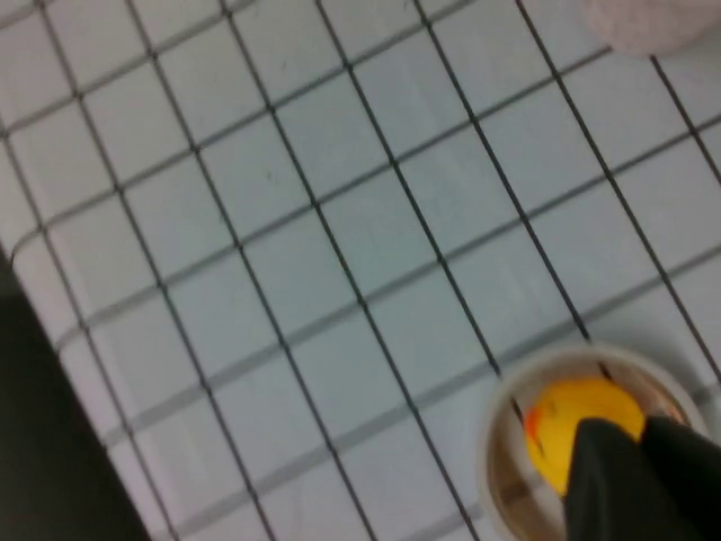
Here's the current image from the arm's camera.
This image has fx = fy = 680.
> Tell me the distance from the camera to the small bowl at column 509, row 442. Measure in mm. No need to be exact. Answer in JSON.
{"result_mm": 300}
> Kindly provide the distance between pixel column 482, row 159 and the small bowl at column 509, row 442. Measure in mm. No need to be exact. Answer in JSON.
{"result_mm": 128}
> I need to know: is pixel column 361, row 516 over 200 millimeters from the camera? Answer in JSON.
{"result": true}
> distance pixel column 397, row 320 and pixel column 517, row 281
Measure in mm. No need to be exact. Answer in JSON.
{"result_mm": 57}
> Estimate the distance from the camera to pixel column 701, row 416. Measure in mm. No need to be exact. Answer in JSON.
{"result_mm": 295}
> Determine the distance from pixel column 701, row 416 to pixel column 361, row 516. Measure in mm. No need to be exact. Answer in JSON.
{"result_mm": 153}
